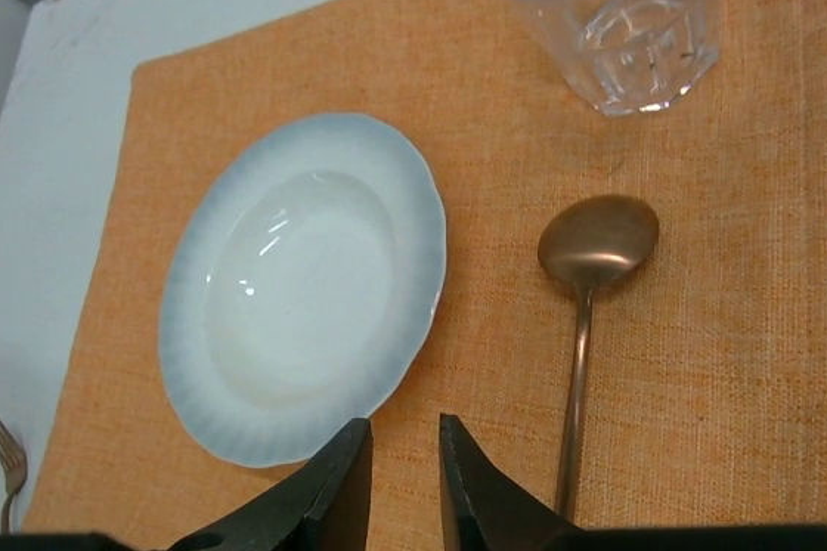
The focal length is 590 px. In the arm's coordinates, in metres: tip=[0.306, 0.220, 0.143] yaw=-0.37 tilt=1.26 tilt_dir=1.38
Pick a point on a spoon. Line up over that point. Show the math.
Spoon: at (604, 235)
Spot straight below the gripper: (542, 476)
Offset right in the picture: about 0.040 m
Offset up in the picture: about 0.091 m
Picture right, in the arm's axes = (cos(yaw), sin(yaw)) = (cos(-0.37), sin(-0.37)) = (0.932, -0.362)
Picture up, in the arm's axes = (-sin(yaw), cos(yaw)) = (0.362, 0.932)
Move = offset right * picture right + offset up * picture up = 0.040 * (0.932, -0.362) + 0.091 * (0.362, 0.932) = (0.070, 0.070) m
Target = tip + move = (0.306, 0.220) + (0.070, 0.070) = (0.376, 0.290) m
Distance to move = sqrt(0.070^2 + 0.070^2) = 0.099 m
Lined up before moving (within 0.02 m)? 0.099 >= 0.02, so no
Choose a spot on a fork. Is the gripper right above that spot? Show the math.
Fork: at (11, 454)
Spot straight below the gripper: (542, 476)
Offset right in the picture: about -0.410 m
Offset up in the picture: about 0.047 m
Picture right, in the arm's axes = (cos(yaw), sin(yaw)) = (cos(-0.37), sin(-0.37)) = (0.932, -0.362)
Picture up, in the arm's axes = (-sin(yaw), cos(yaw)) = (0.362, 0.932)
Move = offset right * picture right + offset up * picture up = -0.410 * (0.932, -0.362) + 0.047 * (0.362, 0.932) = (-0.365, 0.192) m
Target = tip + move = (0.306, 0.220) + (-0.365, 0.192) = (-0.059, 0.412) m
Distance to move = sqrt((-0.365)^2 + 0.192^2) = 0.412 m
Lined up (within 0.02 m)? 0.412 >= 0.02, so no
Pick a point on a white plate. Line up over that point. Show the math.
White plate: at (306, 279)
Spot straight below the gripper: (542, 476)
Offset right in the picture: about -0.119 m
Offset up in the picture: about 0.114 m
Picture right, in the arm's axes = (cos(yaw), sin(yaw)) = (cos(-0.37), sin(-0.37)) = (0.932, -0.362)
Picture up, in the arm's axes = (-sin(yaw), cos(yaw)) = (0.362, 0.932)
Move = offset right * picture right + offset up * picture up = -0.119 * (0.932, -0.362) + 0.114 * (0.362, 0.932) = (-0.070, 0.149) m
Target = tip + move = (0.306, 0.220) + (-0.070, 0.149) = (0.236, 0.369) m
Distance to move = sqrt((-0.070)^2 + 0.149^2) = 0.165 m
Lined up before moving (within 0.02 m)? 0.165 >= 0.02, so no
